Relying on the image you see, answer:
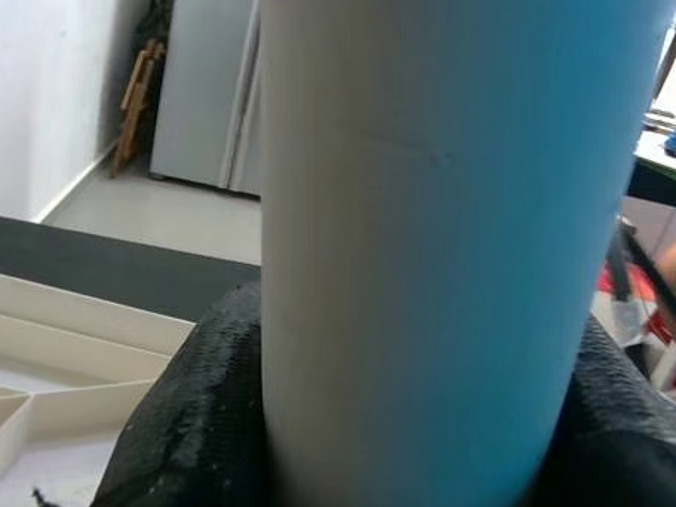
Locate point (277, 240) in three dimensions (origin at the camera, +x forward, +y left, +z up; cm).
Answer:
(5.6, 0.6, 0.1)

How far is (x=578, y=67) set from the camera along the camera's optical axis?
5.1 centimetres

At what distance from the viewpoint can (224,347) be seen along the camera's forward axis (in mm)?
69

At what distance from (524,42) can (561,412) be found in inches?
1.49

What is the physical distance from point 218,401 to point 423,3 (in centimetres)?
4.4

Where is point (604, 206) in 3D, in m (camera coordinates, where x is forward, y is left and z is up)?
(0.054, -0.024, 0.004)

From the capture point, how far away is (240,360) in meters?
0.068

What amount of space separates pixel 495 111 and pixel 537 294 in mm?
16

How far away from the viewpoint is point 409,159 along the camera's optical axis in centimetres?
5.2

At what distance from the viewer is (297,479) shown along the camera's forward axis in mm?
63

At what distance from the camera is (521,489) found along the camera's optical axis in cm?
6.2

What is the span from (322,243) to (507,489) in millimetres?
31

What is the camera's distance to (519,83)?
51mm

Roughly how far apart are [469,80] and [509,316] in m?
0.021

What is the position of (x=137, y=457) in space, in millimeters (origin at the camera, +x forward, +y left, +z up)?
(59, 19, -20)

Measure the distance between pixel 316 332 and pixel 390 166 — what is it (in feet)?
0.055

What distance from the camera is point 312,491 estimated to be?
6.2 cm

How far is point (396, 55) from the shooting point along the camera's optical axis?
2.03 inches
